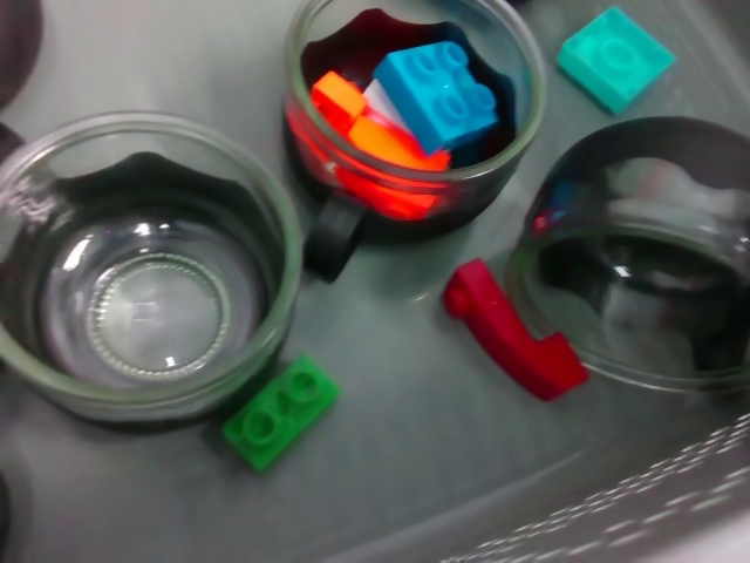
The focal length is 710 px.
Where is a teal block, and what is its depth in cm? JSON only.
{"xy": [615, 56], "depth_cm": 27.2}
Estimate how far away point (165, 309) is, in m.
0.21
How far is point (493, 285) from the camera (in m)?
0.22
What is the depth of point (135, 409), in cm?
16.0
